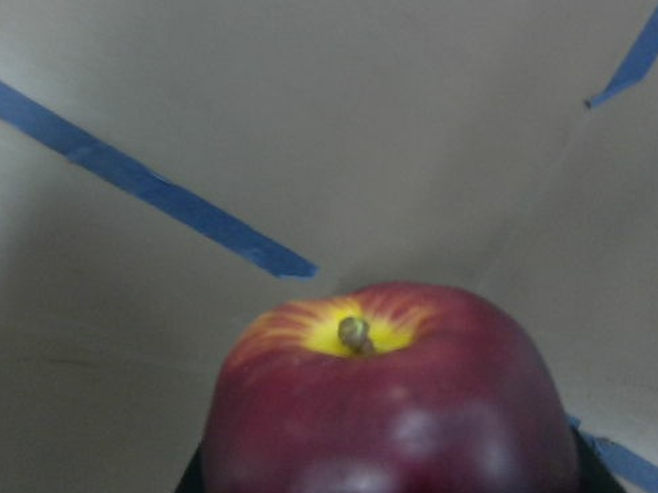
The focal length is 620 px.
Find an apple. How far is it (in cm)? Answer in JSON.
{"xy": [387, 412], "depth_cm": 13.3}
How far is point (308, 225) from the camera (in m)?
0.203
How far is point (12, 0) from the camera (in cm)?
18.7
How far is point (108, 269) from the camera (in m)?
0.197
